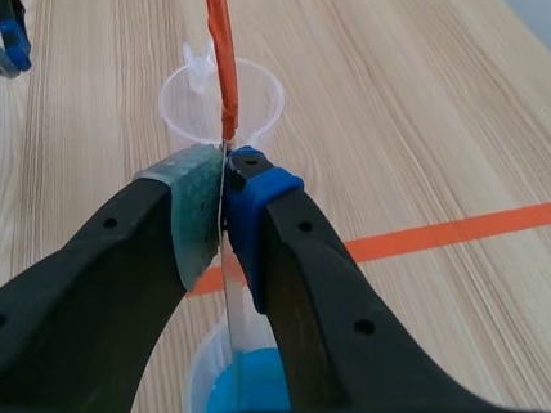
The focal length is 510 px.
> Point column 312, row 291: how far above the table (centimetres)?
approx. 28.9 centimetres
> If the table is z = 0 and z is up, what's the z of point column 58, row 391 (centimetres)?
approx. 28.4 centimetres
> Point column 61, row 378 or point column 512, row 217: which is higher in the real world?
point column 61, row 378
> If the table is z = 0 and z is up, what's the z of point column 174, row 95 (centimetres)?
approx. 7.6 centimetres
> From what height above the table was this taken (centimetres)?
approx. 35.8 centimetres
